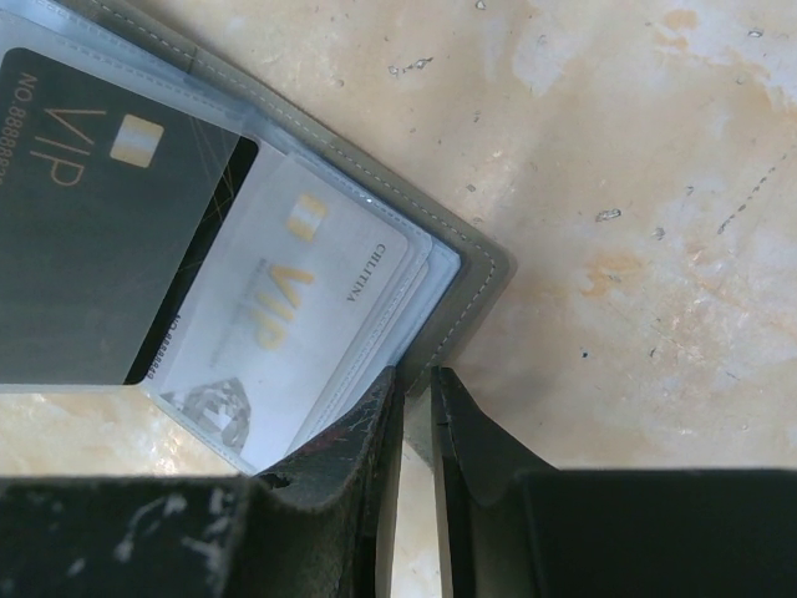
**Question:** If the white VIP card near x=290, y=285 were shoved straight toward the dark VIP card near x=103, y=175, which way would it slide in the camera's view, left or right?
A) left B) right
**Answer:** A

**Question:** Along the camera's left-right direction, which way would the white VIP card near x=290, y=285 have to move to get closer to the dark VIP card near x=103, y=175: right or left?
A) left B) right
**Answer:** A

